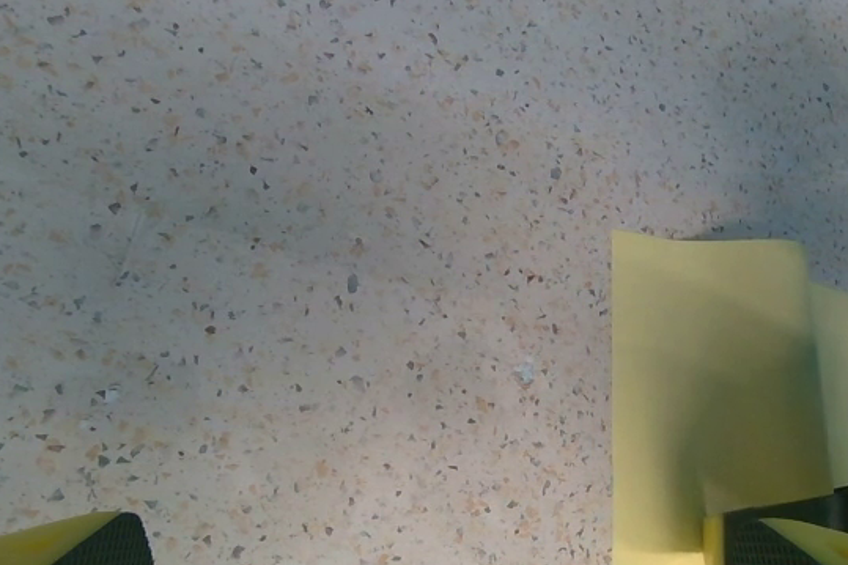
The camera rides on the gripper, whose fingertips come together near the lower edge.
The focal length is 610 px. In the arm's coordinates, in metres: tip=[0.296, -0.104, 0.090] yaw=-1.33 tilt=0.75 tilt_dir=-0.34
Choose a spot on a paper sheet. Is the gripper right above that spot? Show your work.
Paper sheet: at (754, 387)
Going straight down, the gripper lands at: (304, 483)
Offset right in the image ≈ 0.179 m
Offset up in the image ≈ 0.028 m
Image right, in the arm's axes = (cos(yaw), sin(yaw)) = (cos(-1.33), sin(-1.33)) = (0.238, -0.971)
Image up, in the arm's axes = (-sin(yaw), cos(yaw)) = (0.971, 0.238)
Move = offset right × image right + offset up × image up = 0.179 × (0.238, -0.971) + 0.028 × (0.971, 0.238) = (0.070, -0.167) m
New position = tip + move = (0.296, -0.104) + (0.070, -0.167) = (0.366, -0.271) m
Distance to move = √(0.070² + (-0.167)²) = 0.181 m
Lined up (within 0.02 m)? 0.181 ≥ 0.02, so no
